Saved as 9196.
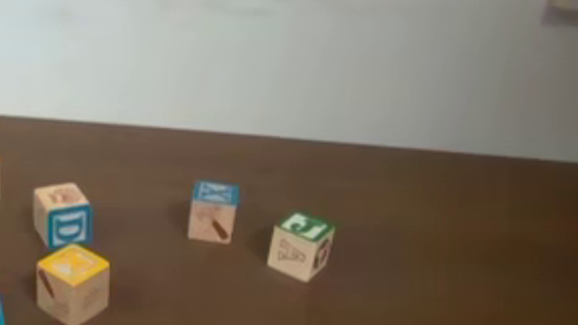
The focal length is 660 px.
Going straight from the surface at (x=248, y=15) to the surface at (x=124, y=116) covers fifteen centimetres.
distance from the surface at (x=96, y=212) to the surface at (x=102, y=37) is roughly nineteen centimetres
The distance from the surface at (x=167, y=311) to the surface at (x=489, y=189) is thirty-four centimetres.
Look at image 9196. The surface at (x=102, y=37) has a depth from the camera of fifty-seven centimetres.
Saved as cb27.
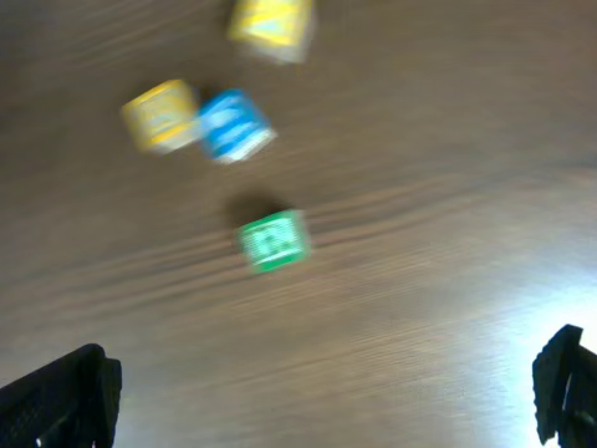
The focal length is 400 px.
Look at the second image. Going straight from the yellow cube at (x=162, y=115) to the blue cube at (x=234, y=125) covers five centimetres.
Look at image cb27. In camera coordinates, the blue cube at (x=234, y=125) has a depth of twenty-four centimetres.
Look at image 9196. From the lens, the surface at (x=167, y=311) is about thirty-eight centimetres away.
